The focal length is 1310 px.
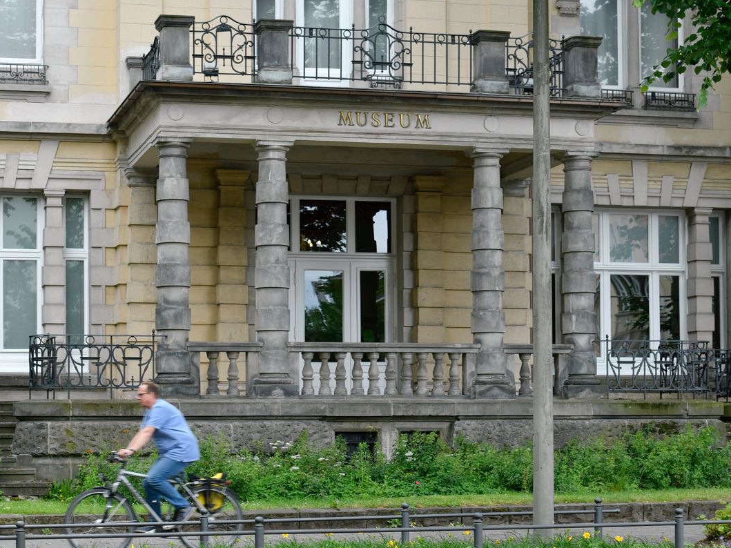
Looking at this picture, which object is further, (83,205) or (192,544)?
(83,205)

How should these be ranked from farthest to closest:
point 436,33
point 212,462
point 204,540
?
1. point 436,33
2. point 212,462
3. point 204,540

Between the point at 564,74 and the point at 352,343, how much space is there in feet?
18.1

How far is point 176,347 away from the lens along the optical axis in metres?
18.8

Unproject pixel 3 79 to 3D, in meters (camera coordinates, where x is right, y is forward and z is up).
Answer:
(-6.05, 21.92, 3.24)

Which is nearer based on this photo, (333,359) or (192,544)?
(192,544)

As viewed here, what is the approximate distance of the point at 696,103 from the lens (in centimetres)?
2503

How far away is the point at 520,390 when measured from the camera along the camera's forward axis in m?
20.2

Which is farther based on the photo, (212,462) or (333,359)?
(333,359)

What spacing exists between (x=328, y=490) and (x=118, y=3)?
9.47m

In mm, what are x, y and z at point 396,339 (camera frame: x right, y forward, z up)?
(552, 23359, -1159)

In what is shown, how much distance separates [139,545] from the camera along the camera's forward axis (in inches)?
508

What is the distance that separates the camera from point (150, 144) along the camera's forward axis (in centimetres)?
1973

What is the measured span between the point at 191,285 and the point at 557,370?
20.4 ft

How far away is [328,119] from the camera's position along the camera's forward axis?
19550 millimetres

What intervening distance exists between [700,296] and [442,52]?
6963mm

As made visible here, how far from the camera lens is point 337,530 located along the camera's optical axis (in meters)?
11.7

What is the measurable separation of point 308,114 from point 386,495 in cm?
576

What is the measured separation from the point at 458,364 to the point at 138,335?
5.11 m

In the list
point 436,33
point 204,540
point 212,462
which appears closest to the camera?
point 204,540

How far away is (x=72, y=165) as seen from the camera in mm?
22219

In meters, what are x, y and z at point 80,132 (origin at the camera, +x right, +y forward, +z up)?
(-4.78, 22.03, 2.38)

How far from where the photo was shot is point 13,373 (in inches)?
855
